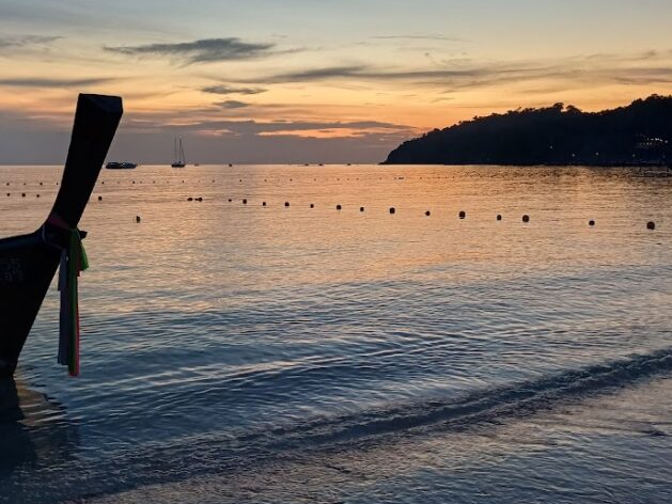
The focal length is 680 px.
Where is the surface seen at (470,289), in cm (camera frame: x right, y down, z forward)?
(506, 143, 2671)

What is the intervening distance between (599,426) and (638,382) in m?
3.33

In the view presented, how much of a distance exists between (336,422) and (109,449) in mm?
3840

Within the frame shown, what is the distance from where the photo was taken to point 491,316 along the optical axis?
70.9ft

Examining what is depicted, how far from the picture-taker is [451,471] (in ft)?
32.5

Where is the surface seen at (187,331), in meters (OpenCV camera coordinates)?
(-4.28, 2.29, 19.46)

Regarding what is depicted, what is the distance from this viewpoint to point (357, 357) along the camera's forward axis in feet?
54.4

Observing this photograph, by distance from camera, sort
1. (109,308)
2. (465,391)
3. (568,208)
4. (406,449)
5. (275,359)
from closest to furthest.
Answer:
(406,449), (465,391), (275,359), (109,308), (568,208)

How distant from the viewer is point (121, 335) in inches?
743

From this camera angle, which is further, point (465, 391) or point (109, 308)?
point (109, 308)

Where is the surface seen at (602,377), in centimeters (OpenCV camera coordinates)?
(550, 260, 1500)

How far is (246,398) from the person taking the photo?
1345 centimetres

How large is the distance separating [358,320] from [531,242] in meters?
24.8

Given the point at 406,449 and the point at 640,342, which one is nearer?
the point at 406,449

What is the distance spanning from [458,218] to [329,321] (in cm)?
4363

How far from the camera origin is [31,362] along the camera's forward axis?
15.9 metres

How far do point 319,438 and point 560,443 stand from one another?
12.2 feet

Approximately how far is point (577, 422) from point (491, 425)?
4.69 ft

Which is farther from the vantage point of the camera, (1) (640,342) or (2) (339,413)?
(1) (640,342)

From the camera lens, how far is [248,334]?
19.1 meters

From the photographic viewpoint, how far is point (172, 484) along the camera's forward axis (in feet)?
31.1

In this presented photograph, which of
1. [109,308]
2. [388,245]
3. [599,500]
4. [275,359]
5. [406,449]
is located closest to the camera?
[599,500]

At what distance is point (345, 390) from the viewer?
14.0 metres
